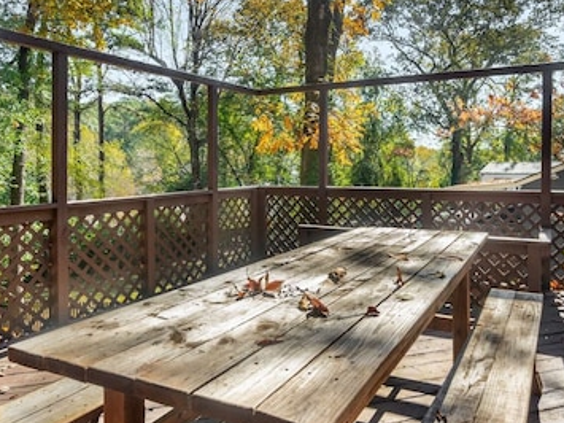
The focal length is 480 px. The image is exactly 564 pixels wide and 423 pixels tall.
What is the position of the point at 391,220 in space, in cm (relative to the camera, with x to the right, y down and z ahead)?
(120, 9, 517)

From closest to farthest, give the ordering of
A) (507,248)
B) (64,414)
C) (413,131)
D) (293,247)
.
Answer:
(64,414)
(507,248)
(293,247)
(413,131)

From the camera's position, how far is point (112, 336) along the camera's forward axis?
1450 millimetres

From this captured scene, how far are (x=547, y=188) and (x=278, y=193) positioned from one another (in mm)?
2923

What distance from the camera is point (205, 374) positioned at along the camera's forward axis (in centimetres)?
117

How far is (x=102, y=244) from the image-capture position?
4.12m

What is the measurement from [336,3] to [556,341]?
20.7ft

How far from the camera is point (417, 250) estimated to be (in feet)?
8.49

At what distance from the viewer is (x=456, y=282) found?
6.84 ft

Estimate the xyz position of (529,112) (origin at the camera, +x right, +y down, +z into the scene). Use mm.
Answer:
(5072, -2027, 9365)

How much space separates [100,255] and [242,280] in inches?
95.7

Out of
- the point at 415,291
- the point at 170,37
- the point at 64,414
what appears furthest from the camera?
the point at 170,37

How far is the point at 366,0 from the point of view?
14.5 metres

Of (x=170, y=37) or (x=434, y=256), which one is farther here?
(x=170, y=37)

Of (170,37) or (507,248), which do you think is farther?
(170,37)

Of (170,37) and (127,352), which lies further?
(170,37)

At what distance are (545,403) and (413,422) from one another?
0.73 meters

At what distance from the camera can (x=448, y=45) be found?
15.0 metres

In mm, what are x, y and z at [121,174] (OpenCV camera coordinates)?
(-5466, -1327, 16919)

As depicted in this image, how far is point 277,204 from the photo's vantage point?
5856 millimetres

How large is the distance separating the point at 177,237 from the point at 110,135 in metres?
15.4

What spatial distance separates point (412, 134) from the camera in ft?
54.2

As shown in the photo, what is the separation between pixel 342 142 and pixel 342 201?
3.25 metres
